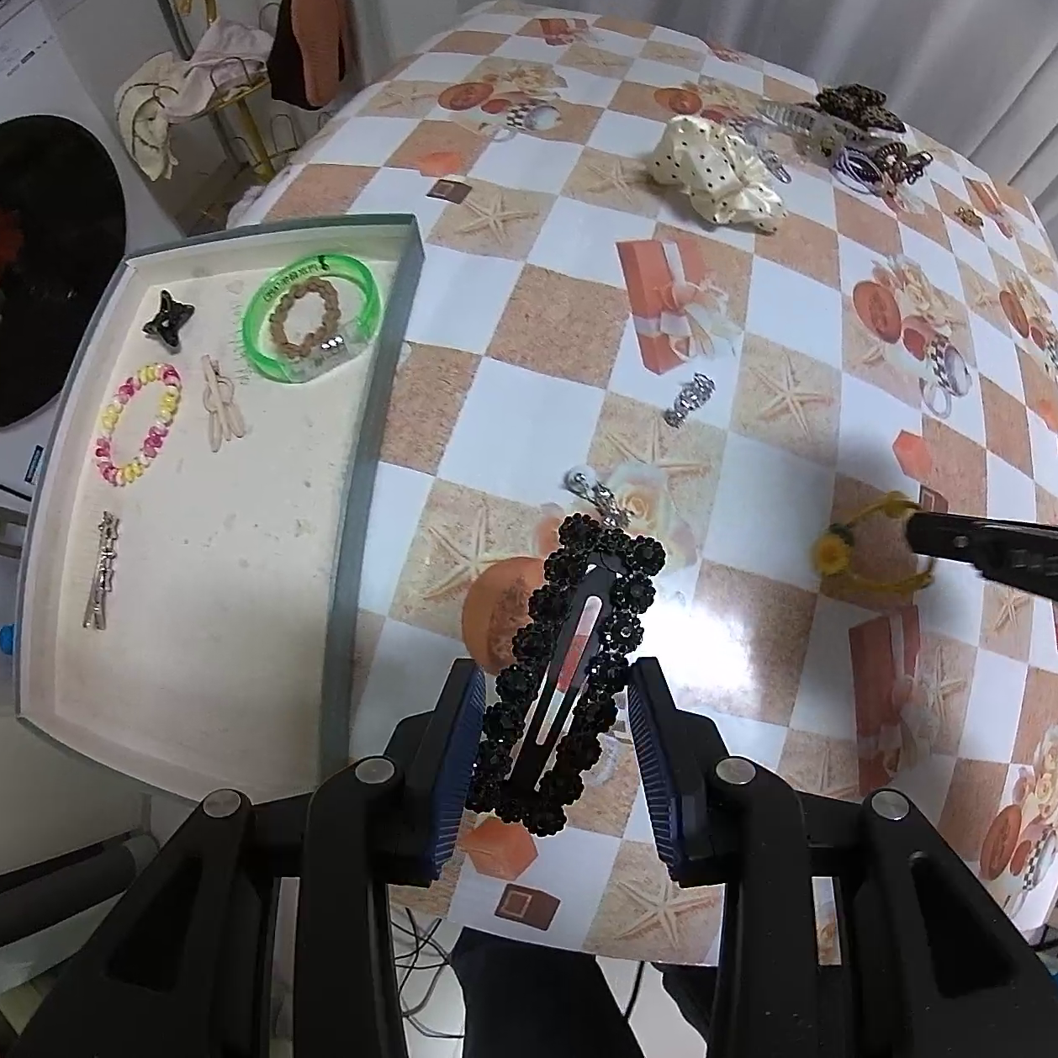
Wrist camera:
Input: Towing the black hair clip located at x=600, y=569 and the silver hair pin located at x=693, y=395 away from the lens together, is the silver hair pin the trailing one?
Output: no
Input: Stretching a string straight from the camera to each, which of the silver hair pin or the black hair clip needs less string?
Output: the black hair clip
